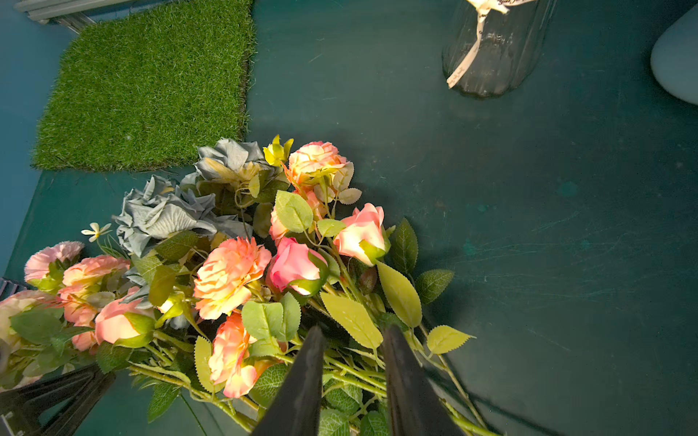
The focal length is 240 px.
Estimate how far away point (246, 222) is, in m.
0.346
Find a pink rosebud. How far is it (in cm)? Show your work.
Location: (364, 223)
Edge pixels: (355, 257), (373, 206)
Span in pixels = √((373 - 355)² + (257 - 206)²) = 54 px
Actual span ≈ 5.6 cm
Depth = focal length · actual span / span in pixels = 240 · 5.6 / 54 = 24.9 cm
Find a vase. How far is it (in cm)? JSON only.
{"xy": [490, 80], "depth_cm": 26.4}
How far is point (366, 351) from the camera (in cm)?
24.3
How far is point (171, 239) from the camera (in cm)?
24.0
